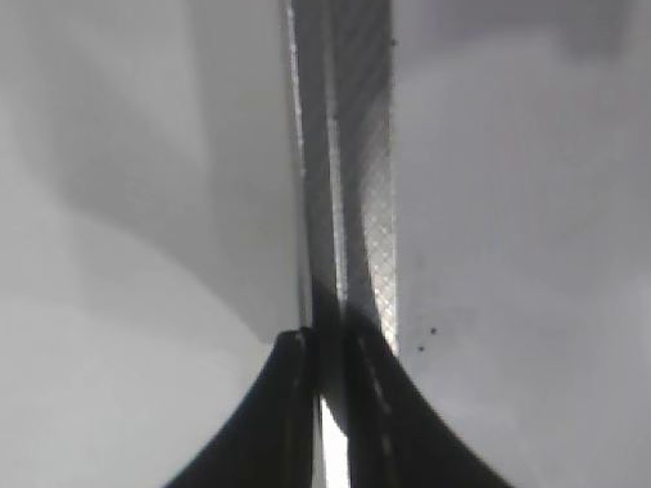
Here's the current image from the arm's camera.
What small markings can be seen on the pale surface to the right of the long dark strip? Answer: There are a few small dark specks on it.
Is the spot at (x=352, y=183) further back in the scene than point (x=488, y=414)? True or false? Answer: False.
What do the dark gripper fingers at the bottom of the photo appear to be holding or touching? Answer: They appear to be at a long, narrow, dark grey strip with shiny edges.
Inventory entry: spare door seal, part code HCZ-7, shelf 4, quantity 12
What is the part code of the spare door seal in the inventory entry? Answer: HCZ-7
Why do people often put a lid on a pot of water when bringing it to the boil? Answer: A lid traps heat, so the water boils faster.
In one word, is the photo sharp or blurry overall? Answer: Blurry
